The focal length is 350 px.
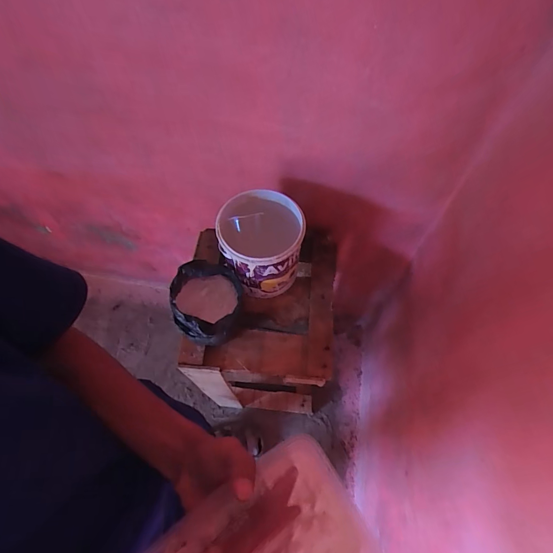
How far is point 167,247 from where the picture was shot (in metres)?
1.239

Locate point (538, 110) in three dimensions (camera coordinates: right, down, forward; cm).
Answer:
(39.1, -24.8, 52.6)

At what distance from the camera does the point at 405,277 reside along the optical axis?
1.051 meters

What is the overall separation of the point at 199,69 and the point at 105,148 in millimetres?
332

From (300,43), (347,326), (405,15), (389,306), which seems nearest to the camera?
(405,15)

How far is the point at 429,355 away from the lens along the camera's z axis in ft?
2.677

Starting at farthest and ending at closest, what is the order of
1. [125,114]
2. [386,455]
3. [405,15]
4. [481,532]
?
[386,455], [125,114], [405,15], [481,532]

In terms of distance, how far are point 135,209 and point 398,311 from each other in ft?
2.854

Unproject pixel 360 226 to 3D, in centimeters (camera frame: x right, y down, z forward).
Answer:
(22.8, -13.7, 95.6)

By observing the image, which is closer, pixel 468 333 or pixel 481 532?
pixel 481 532

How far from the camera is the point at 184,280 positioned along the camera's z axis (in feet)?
2.596

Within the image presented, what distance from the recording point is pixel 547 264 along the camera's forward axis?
449mm

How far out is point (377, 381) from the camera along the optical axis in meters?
1.211

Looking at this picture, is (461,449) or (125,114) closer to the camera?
(461,449)

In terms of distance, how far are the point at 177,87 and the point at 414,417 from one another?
2.879ft

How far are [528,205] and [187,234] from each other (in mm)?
903

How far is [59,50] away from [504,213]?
80.8 cm

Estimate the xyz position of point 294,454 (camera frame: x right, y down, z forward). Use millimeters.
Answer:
(17, 165, 326)

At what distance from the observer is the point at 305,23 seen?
1.903ft

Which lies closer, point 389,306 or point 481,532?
point 481,532

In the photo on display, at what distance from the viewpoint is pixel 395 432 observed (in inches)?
36.15

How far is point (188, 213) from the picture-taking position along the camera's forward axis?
102.6cm

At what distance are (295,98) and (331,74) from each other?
0.079 m
